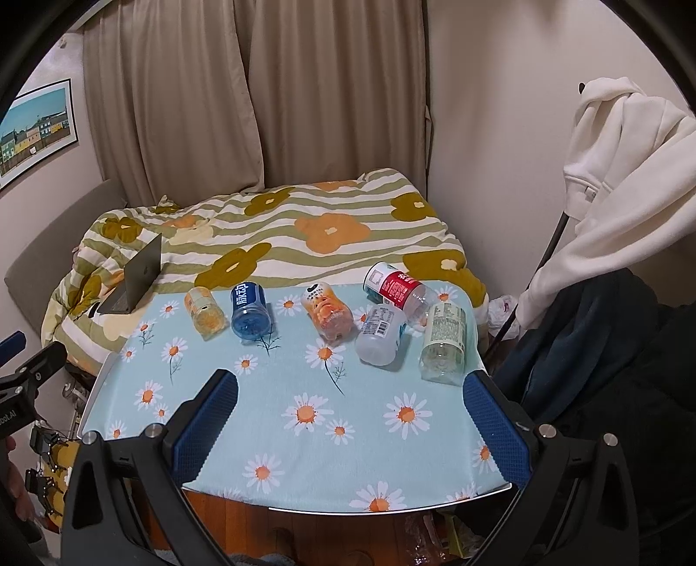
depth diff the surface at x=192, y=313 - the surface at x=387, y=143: -105.2 cm
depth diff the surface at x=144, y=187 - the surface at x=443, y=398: 98.6 cm
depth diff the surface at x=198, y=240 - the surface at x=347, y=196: -21.9 cm
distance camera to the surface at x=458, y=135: 98.5 cm
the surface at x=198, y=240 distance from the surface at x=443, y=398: 115.3 cm
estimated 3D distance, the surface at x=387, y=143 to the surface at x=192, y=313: 153.7 cm
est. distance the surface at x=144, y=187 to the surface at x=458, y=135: 194.1 cm
